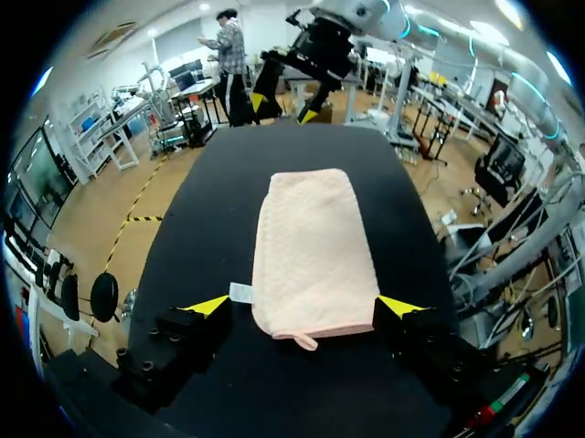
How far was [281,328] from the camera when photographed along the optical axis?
23.8 centimetres

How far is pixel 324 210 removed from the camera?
0.369 m

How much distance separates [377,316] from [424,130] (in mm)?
3033

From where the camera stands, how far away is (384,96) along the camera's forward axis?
2097 millimetres

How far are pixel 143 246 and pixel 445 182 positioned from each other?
112.75 inches

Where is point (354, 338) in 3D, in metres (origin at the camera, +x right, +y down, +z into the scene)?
(0.086, 0.180, 0.263)

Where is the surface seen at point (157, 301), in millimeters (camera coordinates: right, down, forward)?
(-279, 149, 283)

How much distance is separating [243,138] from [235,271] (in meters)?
0.489

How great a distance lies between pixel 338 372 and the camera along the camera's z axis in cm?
23.0

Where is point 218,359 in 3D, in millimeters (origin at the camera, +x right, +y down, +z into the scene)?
(-131, 215, 238)

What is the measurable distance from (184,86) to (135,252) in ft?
5.912

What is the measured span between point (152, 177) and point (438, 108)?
312.0cm

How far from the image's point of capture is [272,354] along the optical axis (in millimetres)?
250

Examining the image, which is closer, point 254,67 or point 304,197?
point 304,197

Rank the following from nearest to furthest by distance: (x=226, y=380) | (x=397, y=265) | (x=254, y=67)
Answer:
1. (x=226, y=380)
2. (x=397, y=265)
3. (x=254, y=67)

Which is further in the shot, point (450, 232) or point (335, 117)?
point (335, 117)

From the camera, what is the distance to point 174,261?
337mm

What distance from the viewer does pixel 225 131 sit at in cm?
65.6

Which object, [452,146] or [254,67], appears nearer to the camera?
[452,146]

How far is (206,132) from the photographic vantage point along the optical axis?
206.5 cm

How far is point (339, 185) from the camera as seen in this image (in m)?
0.404

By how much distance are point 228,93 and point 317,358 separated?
88.81 inches

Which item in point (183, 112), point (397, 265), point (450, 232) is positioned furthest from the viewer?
point (183, 112)
